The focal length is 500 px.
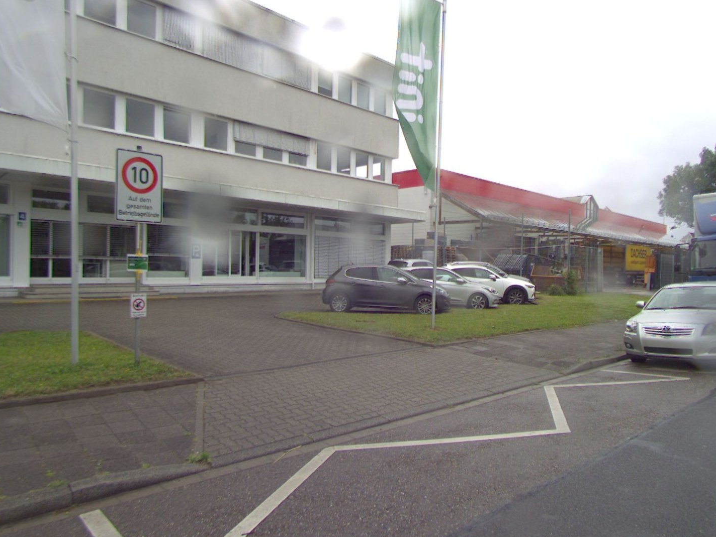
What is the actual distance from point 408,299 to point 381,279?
0.97 metres

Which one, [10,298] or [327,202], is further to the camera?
[327,202]

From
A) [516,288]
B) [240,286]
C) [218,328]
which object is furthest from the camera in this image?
[240,286]

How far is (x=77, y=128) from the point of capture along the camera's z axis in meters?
6.46

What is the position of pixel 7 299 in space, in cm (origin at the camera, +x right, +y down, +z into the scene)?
(-1057, 92, 1501)

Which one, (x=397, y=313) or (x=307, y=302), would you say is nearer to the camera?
(x=397, y=313)

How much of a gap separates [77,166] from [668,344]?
30.8 feet

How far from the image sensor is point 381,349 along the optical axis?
886 cm

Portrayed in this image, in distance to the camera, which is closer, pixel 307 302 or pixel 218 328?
pixel 218 328

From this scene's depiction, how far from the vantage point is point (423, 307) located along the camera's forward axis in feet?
47.8

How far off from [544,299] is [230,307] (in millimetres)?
12504

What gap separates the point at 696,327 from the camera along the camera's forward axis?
27.0 ft

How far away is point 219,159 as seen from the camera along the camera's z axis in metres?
20.9

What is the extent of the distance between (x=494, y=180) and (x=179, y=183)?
34084 mm

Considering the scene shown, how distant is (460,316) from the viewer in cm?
1374

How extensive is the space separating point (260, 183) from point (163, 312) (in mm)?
10283

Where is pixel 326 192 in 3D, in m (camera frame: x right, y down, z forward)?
(-1.59, -3.63, 24.89)

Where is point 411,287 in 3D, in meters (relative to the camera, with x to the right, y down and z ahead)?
(1.56, 0.54, 14.61)

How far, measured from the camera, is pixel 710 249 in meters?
13.4

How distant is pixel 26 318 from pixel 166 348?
5.77 m

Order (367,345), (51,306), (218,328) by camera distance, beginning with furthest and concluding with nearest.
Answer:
(51,306) > (218,328) > (367,345)

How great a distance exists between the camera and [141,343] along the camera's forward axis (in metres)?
8.97

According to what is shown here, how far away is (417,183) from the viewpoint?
132 feet
